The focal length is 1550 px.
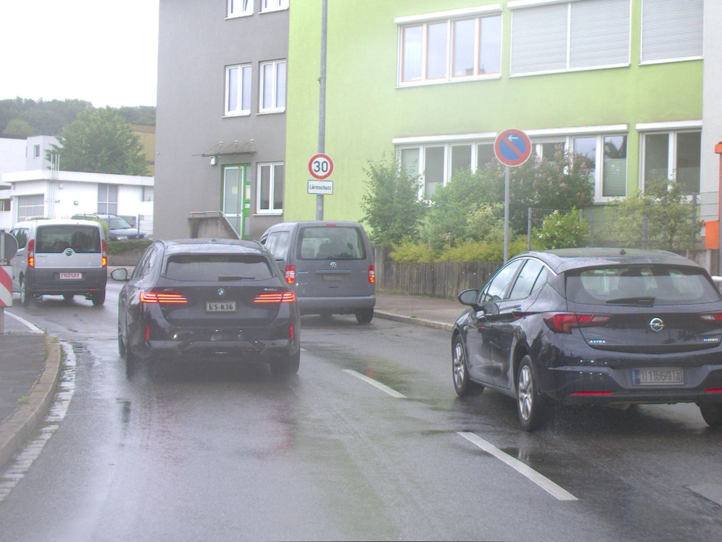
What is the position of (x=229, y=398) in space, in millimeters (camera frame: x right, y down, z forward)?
(-1343, 1284, 15742)

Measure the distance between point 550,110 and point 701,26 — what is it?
461cm

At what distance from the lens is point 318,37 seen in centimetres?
4428

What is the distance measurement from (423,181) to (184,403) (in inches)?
952

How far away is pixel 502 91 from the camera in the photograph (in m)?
39.1

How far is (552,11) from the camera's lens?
38.1m

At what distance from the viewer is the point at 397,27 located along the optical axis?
1653 inches

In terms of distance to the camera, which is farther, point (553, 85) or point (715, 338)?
point (553, 85)

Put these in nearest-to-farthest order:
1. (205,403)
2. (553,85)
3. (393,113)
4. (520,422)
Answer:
1. (520,422)
2. (205,403)
3. (553,85)
4. (393,113)

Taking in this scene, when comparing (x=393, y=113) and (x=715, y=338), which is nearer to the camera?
(x=715, y=338)

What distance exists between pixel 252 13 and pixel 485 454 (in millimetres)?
41171

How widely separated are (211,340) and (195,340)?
17 centimetres

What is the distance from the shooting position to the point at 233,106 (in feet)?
168

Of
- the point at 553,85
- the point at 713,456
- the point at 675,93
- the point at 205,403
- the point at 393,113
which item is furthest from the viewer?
the point at 393,113

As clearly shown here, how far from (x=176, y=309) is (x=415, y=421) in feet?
12.3

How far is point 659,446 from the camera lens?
11.4m

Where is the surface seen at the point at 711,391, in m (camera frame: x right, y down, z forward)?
(2.60, 0.88, 11.43)

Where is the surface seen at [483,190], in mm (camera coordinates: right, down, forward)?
(2952, -1923, 37107)

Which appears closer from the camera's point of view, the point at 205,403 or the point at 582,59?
the point at 205,403

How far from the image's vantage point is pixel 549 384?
11.9 m

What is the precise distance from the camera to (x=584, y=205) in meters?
35.0

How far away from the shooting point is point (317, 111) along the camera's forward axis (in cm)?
4420

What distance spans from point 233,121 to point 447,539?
44.2 meters
